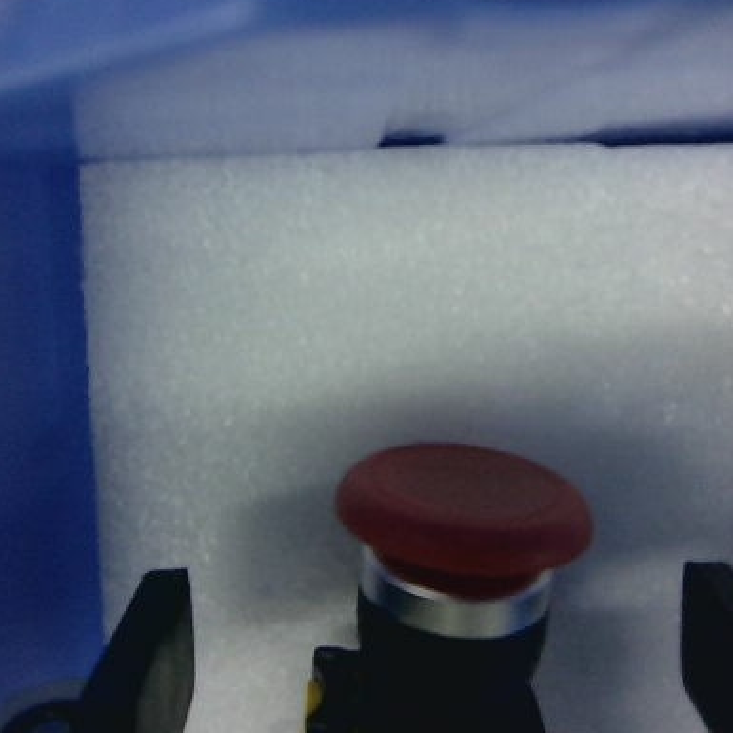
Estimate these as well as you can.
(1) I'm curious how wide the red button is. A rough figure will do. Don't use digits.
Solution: Four centimetres
